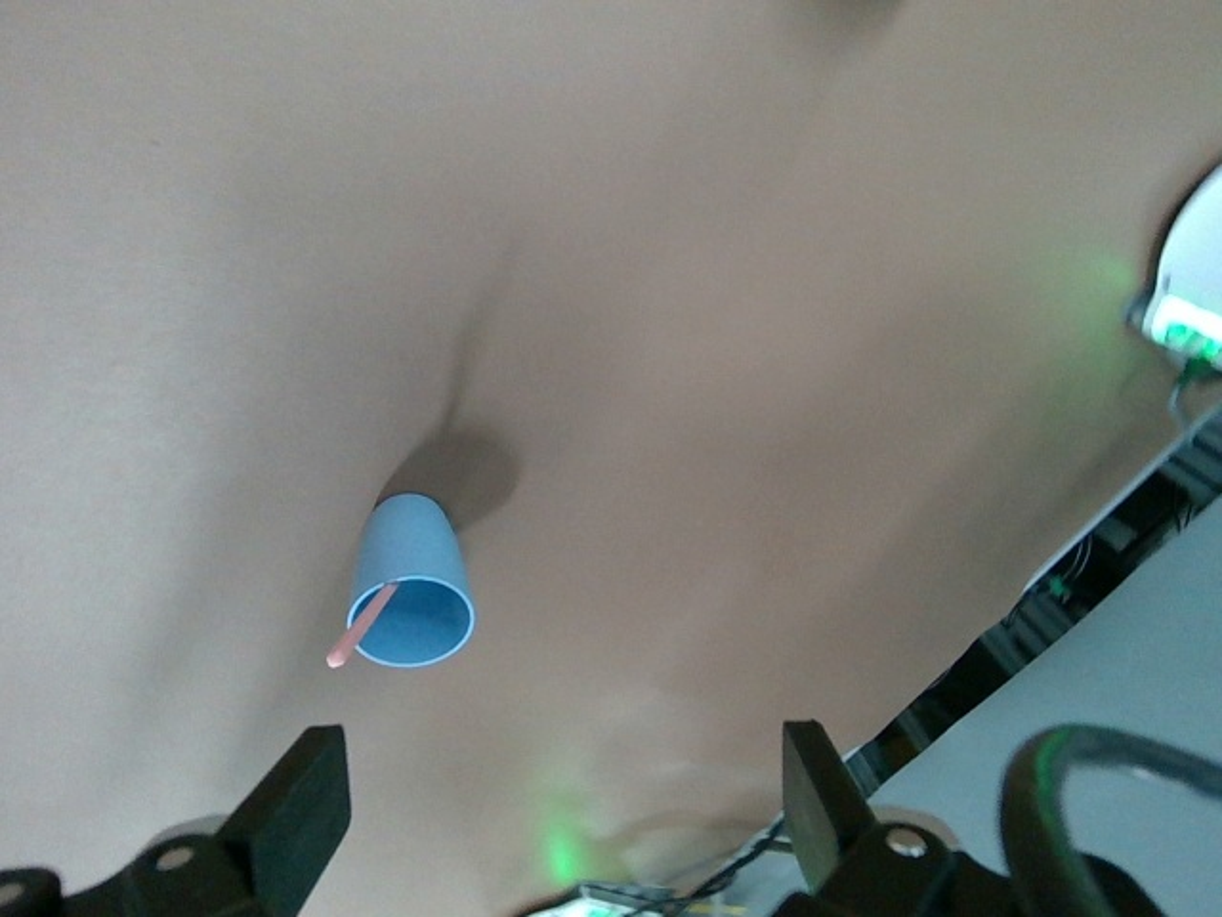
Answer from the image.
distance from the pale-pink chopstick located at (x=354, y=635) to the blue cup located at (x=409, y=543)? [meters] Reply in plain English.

Straight-line distance, the pale-pink chopstick located at (x=354, y=635) to the blue cup located at (x=409, y=543): 0.08 meters.

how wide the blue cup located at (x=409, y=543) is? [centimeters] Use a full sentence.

Edge to edge, the blue cup located at (x=409, y=543) spans 7 centimeters.

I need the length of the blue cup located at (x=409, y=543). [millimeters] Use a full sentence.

The overall length of the blue cup located at (x=409, y=543) works out to 118 millimeters.

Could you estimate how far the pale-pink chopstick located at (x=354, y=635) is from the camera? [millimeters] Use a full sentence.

From the lens, the pale-pink chopstick located at (x=354, y=635) is about 398 millimeters away.

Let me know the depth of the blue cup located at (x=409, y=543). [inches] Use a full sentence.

The camera sees the blue cup located at (x=409, y=543) at a depth of 18 inches.

